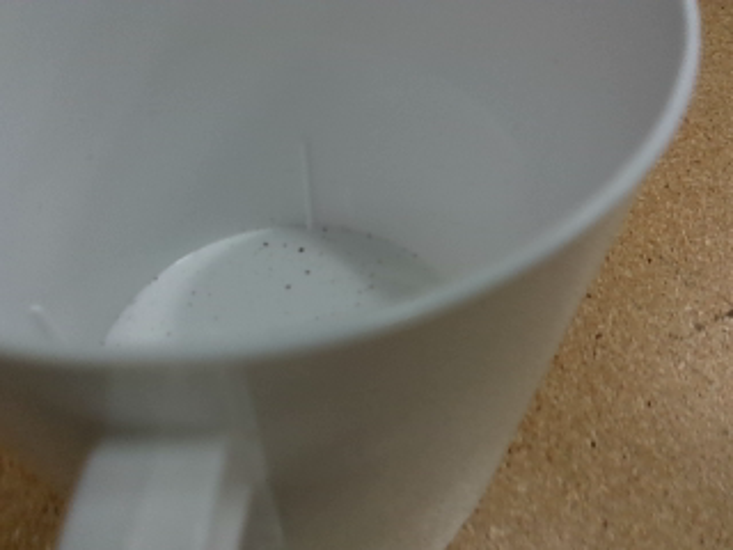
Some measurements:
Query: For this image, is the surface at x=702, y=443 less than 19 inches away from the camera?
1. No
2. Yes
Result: 2
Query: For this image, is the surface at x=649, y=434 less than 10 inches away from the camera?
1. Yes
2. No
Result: 1
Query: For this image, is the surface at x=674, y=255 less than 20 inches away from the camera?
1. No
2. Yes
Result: 2
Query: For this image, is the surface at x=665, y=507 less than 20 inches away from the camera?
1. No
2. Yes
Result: 2
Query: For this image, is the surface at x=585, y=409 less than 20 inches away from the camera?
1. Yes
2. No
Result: 1
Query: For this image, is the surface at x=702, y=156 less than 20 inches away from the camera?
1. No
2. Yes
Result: 2
